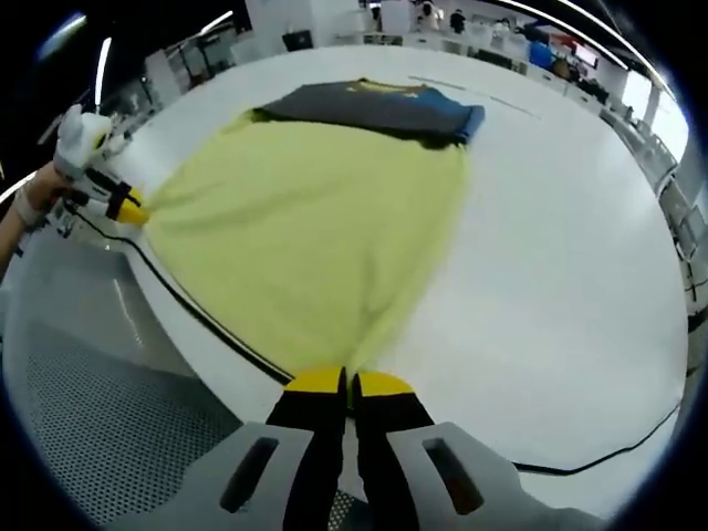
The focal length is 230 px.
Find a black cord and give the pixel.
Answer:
(199,316)

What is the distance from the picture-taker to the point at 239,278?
0.518ft

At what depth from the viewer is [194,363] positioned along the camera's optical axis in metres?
0.128

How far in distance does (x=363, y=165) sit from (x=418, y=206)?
7.0cm

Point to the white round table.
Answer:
[564, 277]

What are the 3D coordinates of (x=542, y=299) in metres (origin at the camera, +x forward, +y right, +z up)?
(0.120, 0.132, -0.023)

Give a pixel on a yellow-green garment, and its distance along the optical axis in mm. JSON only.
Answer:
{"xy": [299, 220], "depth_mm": 177}

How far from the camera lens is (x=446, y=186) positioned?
0.177 m

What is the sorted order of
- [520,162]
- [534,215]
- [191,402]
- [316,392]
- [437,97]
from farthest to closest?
[437,97] > [520,162] > [534,215] > [191,402] > [316,392]

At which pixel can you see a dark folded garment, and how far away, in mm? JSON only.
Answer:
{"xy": [370, 107], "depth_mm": 269}

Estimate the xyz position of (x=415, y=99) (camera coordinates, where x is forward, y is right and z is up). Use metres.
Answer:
(0.276, 0.098, 0.249)

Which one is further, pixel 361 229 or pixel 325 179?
pixel 325 179

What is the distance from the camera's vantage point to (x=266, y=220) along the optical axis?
0.598ft

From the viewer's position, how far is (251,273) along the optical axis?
158 millimetres

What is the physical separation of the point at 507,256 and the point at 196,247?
0.256 metres

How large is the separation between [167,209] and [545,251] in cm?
39.7

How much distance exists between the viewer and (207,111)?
1.467 feet

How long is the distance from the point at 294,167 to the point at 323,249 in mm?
108

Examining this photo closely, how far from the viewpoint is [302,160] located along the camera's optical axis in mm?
219

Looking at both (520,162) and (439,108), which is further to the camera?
(439,108)

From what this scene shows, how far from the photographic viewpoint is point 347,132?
9.45 inches
